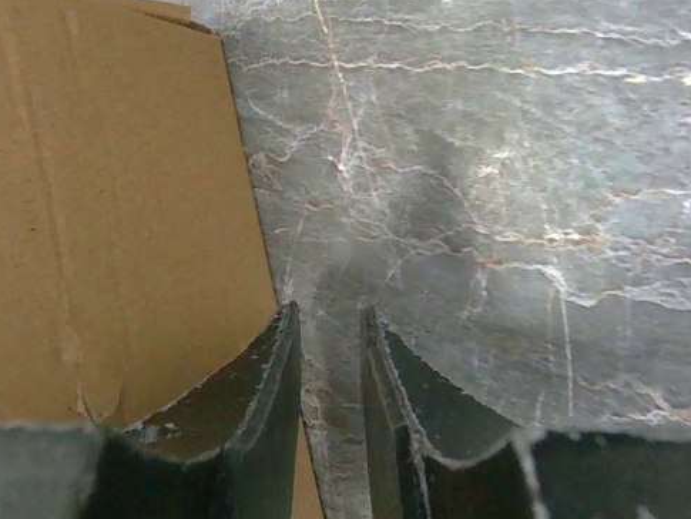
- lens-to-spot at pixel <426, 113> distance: 14 cm
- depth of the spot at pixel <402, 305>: 15 cm
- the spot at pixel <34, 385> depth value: 11 cm
